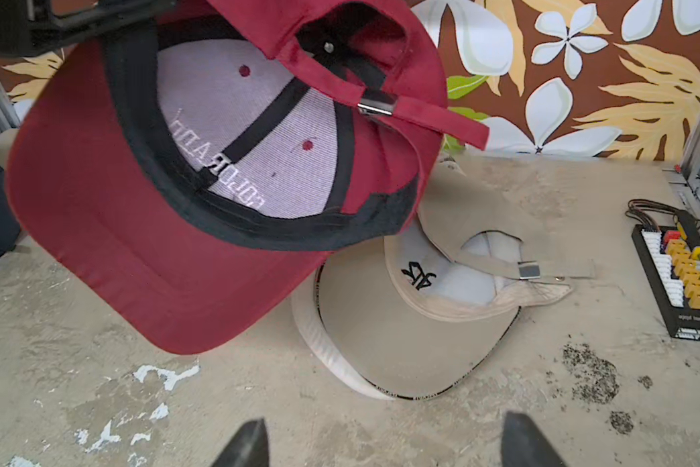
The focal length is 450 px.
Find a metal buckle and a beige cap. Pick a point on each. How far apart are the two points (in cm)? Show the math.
Metal buckle: at (378, 102), depth ≈ 26.7 cm
Beige cap: at (418, 315), depth ≈ 43.3 cm
Gap in the image plane ≈ 16.5 cm
Depth gap = 43.3 - 26.7 = 16.6 cm
Total distance = √(gap in the image plane² + depth gap²) = √(16.5² + 16.6²) = 23.4 cm
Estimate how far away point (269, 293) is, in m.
0.272
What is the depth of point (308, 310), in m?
0.407
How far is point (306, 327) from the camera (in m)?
0.408
